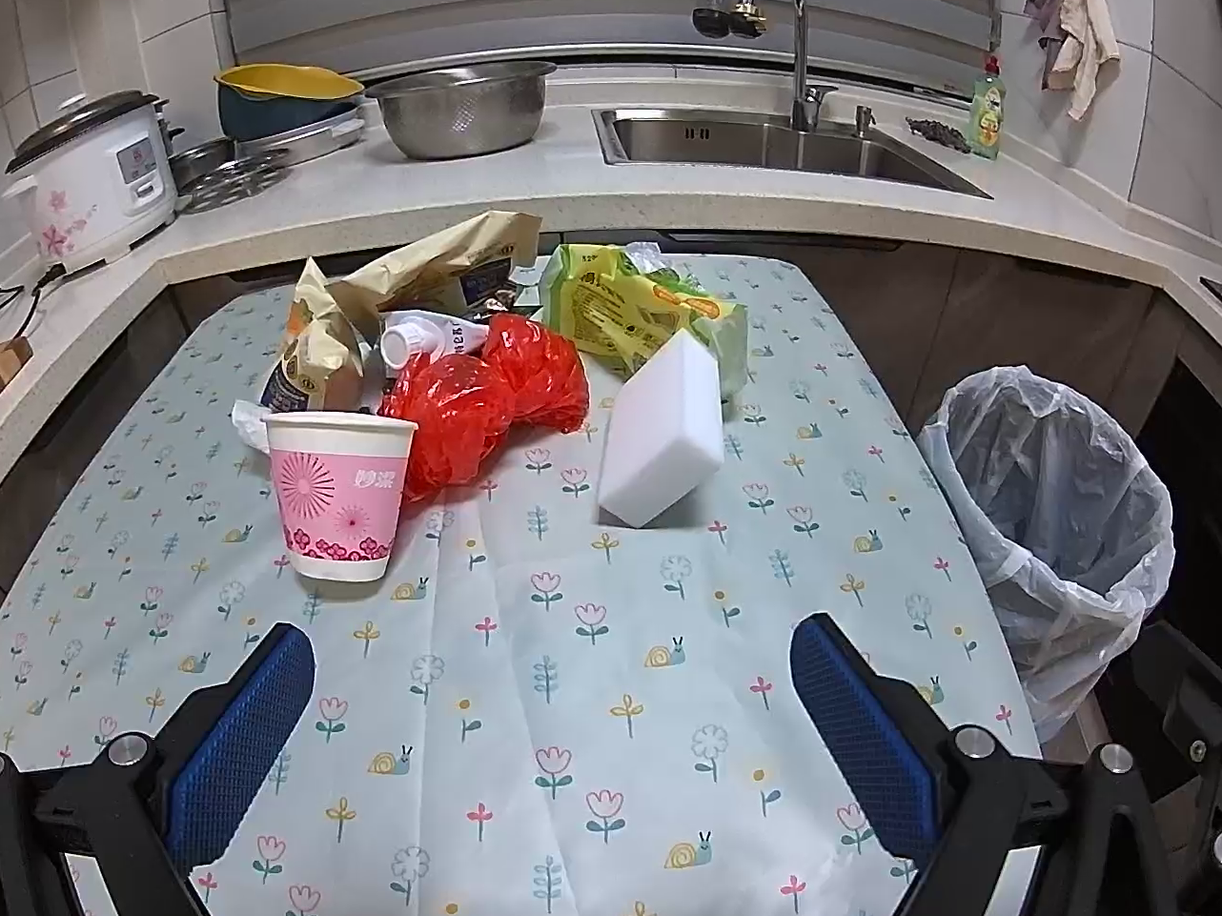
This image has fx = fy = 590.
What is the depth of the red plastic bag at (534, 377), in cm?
36.6
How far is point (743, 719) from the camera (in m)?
0.234
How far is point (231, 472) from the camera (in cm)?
39.3
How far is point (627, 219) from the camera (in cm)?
57.8
